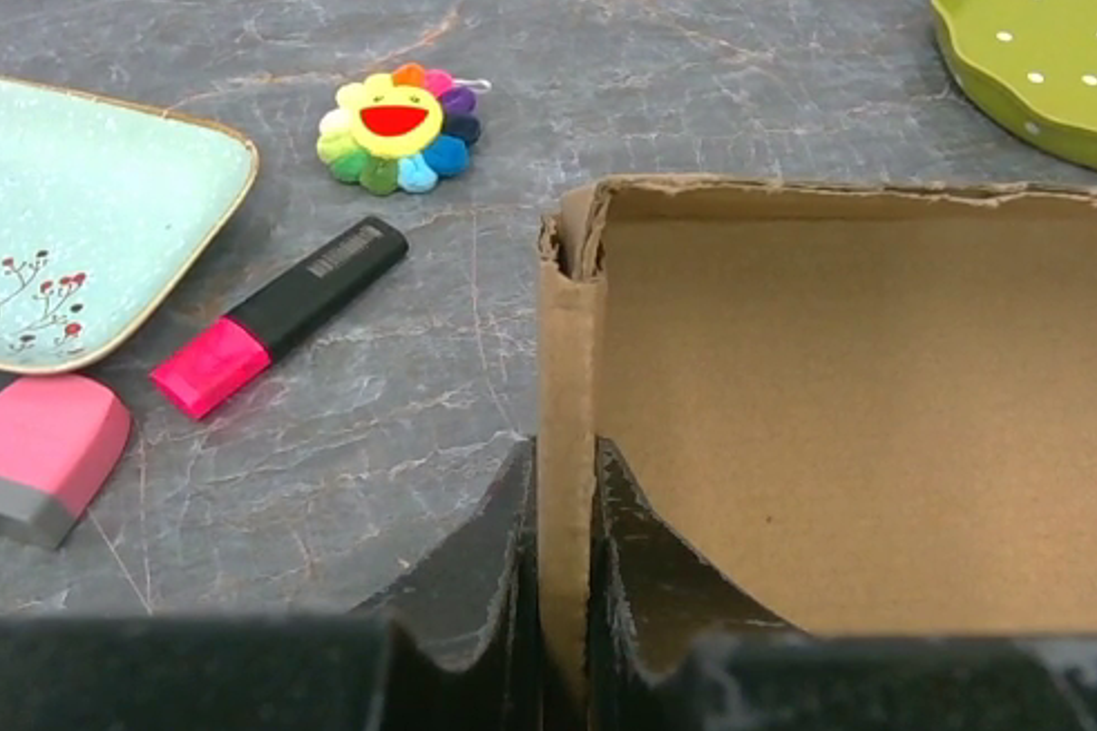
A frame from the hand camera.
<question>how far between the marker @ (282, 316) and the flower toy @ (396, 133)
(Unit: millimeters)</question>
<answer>105 millimeters.</answer>
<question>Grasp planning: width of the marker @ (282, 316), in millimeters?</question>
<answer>24 millimeters.</answer>
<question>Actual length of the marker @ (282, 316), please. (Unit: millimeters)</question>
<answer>105 millimeters.</answer>
